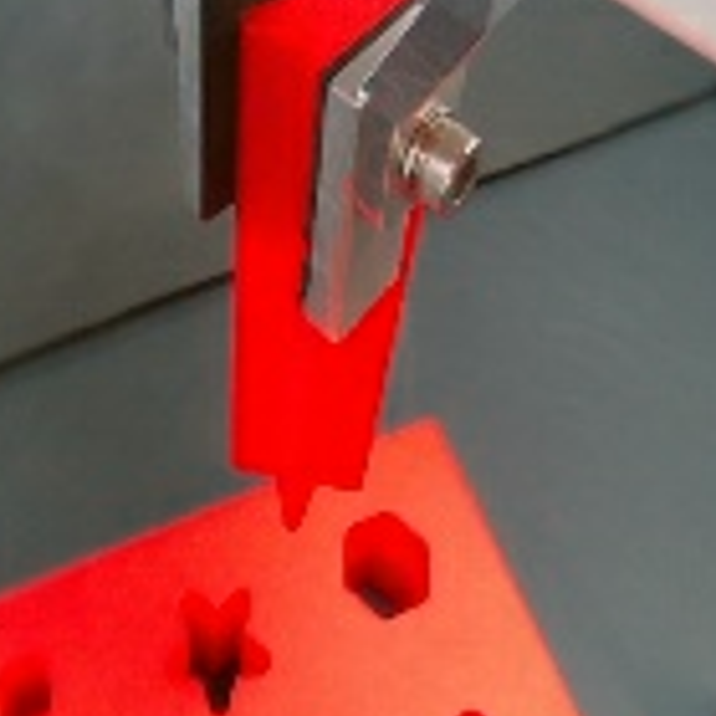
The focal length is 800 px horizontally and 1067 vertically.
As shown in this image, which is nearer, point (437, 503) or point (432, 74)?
point (432, 74)

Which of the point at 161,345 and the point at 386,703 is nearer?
the point at 386,703

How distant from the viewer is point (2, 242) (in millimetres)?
375

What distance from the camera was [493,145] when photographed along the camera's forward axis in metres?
0.504

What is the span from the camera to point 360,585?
35.1cm

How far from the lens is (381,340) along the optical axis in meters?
0.167

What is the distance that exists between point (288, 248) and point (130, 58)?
284 mm

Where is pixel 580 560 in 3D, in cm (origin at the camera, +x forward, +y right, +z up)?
(39.1, 10.2, -7.1)

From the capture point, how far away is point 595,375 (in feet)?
1.470

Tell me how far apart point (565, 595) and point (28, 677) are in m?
0.237

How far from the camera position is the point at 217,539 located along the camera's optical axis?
0.309 metres

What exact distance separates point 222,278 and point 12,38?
140mm

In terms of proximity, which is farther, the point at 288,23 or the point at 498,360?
the point at 498,360

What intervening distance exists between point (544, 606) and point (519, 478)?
0.168ft

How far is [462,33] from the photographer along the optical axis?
0.392 ft

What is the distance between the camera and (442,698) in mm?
294

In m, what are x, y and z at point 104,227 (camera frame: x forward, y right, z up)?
(0.397, -0.129, 0.050)

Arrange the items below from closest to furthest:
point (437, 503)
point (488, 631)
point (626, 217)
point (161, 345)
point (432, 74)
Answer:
point (432, 74) → point (488, 631) → point (437, 503) → point (161, 345) → point (626, 217)

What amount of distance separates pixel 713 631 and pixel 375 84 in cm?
33.2

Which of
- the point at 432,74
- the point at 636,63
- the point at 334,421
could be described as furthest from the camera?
the point at 636,63

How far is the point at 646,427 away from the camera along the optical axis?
1.432ft

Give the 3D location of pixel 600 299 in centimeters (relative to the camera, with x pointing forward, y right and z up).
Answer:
(47.6, 13.4, 2.4)

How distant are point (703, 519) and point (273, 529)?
22.2 cm
